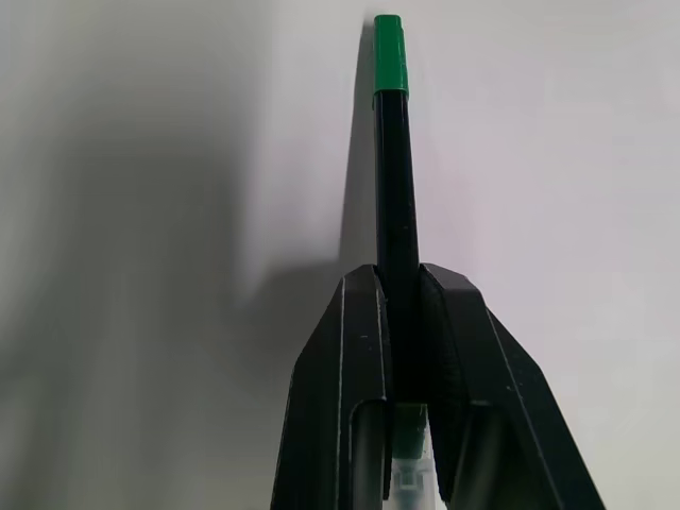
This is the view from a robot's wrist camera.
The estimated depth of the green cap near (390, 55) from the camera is 0.116 m.
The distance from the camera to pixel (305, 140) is 0.120 m.
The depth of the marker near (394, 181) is 0.100 m.
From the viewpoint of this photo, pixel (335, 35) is 0.130 m away.
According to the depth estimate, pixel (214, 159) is 0.113 m from the camera.
